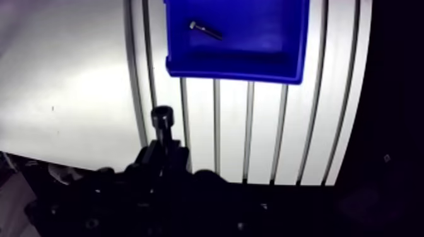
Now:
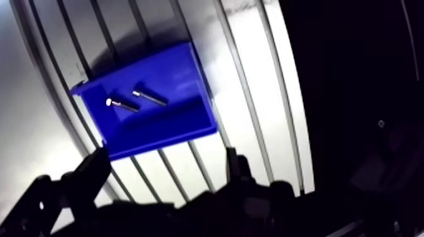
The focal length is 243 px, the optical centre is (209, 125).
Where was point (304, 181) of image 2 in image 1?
[329, 172]
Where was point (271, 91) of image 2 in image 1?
[340, 74]
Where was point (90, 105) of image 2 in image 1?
[172, 17]
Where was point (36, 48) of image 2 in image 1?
out of view
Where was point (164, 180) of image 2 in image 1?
[205, 124]
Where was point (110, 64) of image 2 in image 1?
out of view
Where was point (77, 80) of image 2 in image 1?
out of view
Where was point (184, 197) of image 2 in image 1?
[215, 149]
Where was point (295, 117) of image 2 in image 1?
[349, 106]
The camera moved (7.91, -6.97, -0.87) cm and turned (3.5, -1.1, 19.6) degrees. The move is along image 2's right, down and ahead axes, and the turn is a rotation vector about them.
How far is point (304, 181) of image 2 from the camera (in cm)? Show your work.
In image 1: (329, 172)
Lens distortion: too large to triangulate
Depth ≈ 39.2 cm
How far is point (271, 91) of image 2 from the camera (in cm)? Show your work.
In image 1: (340, 74)
Lens distortion: too large to triangulate
Depth ≈ 32.0 cm
